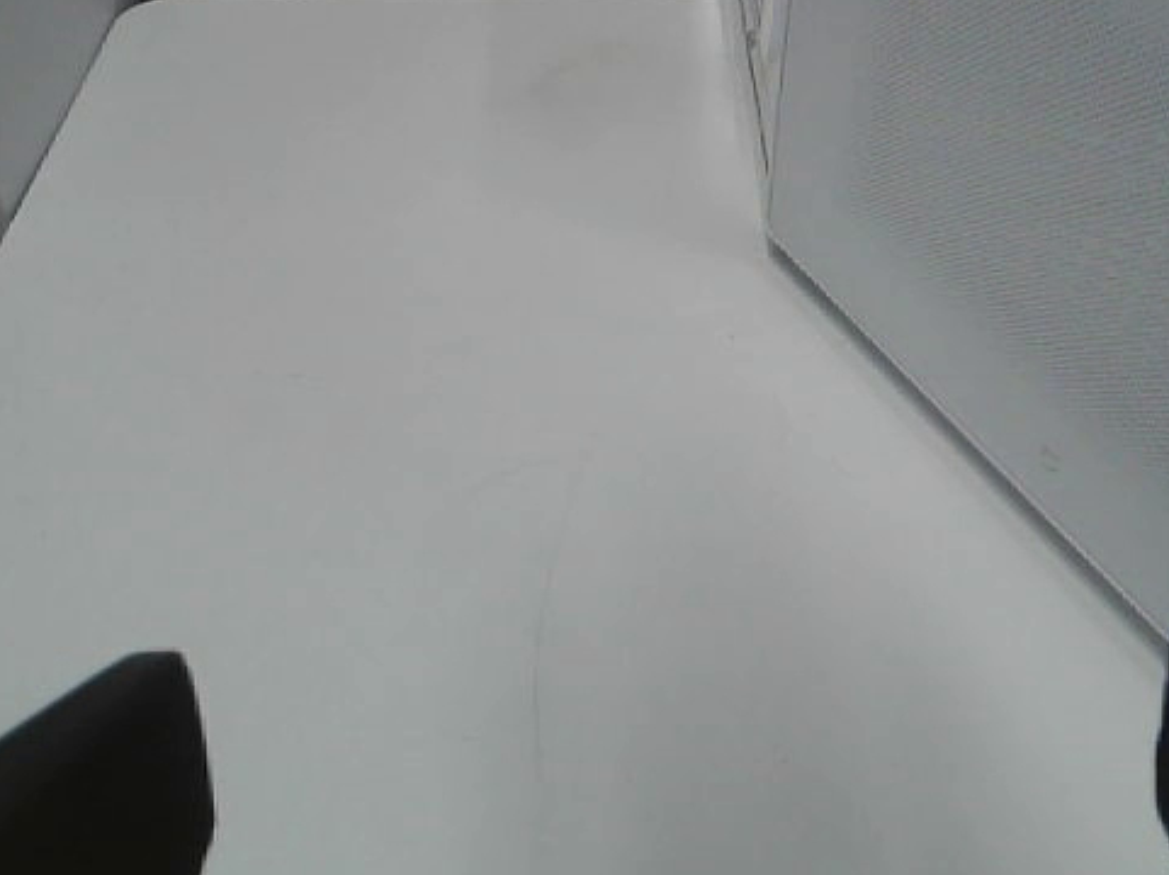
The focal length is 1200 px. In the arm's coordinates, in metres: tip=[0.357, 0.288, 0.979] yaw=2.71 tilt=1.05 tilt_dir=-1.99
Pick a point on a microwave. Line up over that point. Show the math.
Microwave: pixel (1114, 234)
Where the gripper would land: below the image
Gap right in the image ≈ 0.133 m
Gap up in the image ≈ 0.214 m
Image right, in the arm's axes = (cos(yaw), sin(yaw)) = (cos(2.71), sin(2.71)) = (-0.908, 0.418)
Image up, in the arm's axes = (-sin(yaw), cos(yaw)) = (-0.418, -0.908)
Move = gap right · image right + gap up · image up = 0.133 · (-0.908, 0.418) + 0.214 · (-0.418, -0.908) = (-0.210, -0.139) m
Target = tip + move = (0.357, 0.288) + (-0.210, -0.139) = (0.147, 0.149) m
Distance to move = √((-0.210)² + (-0.139)²) = 0.252 m
Lined up already (within 0.02 m)? 0.252 ≥ 0.02, so no
